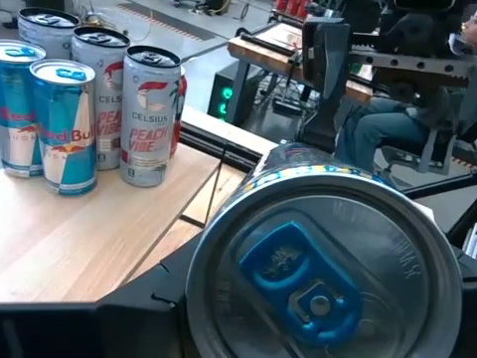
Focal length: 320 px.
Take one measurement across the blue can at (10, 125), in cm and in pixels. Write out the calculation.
Actual size: about 13.8 cm
Endpoints: (10, 40), (10, 174)
Size in pixels = 174 - 40 = 134 px
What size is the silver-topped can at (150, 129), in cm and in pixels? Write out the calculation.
Actual size: about 16.0 cm
Endpoints: (148, 186), (153, 47)
Size in pixels = sqrt((153 - 148)^2 + (186 - 47)^2) = 139 px
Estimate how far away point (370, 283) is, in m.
0.062
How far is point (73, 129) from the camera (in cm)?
30.6
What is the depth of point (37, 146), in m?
0.333
